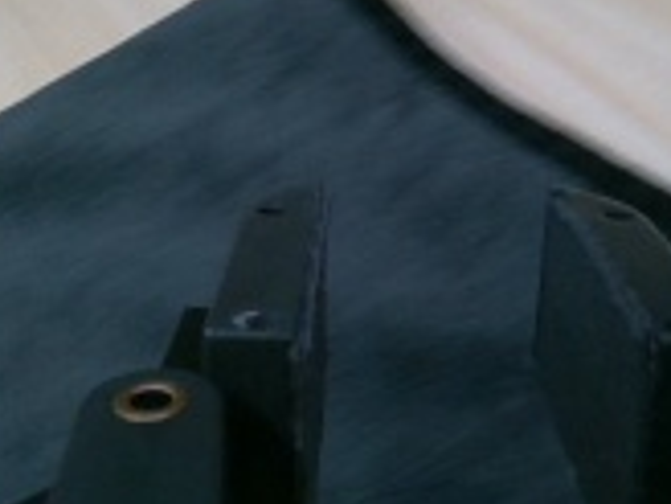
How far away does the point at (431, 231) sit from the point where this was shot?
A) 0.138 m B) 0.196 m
B) 0.196 m
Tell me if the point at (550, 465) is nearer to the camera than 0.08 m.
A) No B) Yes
A) No
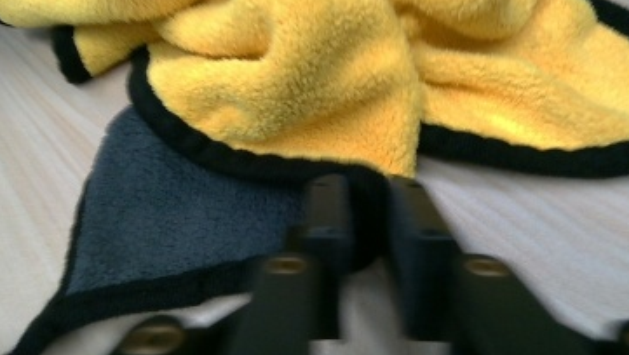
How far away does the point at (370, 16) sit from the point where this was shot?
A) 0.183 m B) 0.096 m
B) 0.096 m
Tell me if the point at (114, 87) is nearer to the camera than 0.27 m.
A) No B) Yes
B) Yes
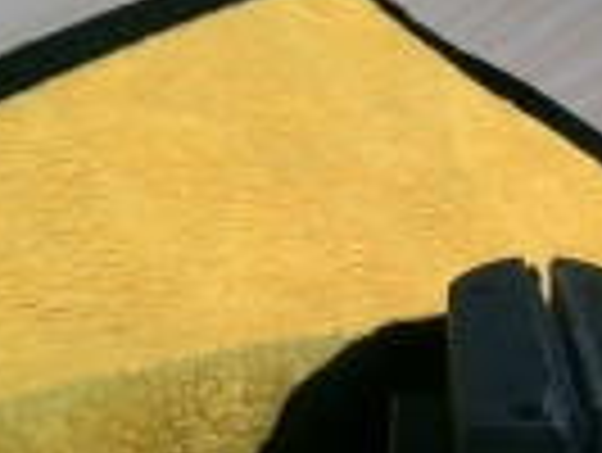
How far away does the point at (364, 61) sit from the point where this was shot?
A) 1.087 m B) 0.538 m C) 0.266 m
C) 0.266 m
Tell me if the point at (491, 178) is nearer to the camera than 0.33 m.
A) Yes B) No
A) Yes
